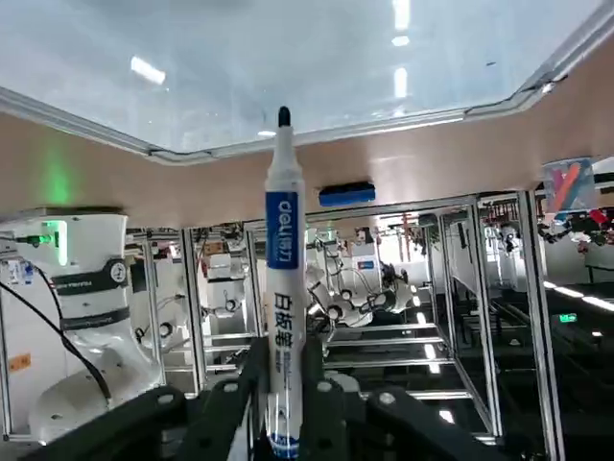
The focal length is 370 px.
The camera's distance to the board @ (289, 57) is greater than its distance to the marker @ (282, 279) by 4.3 centimetres.
The range from the camera to pixel (58, 280) is 65.1 centimetres.
The distance of the marker @ (282, 279) from the board @ (289, 57) is about 10.9 centimetres.
The Euclidean distance from pixel (554, 60) to pixel (361, 87) measures 10.8 centimetres.
Pixel (208, 137) lies at roughly 28.5 centimetres from the camera.
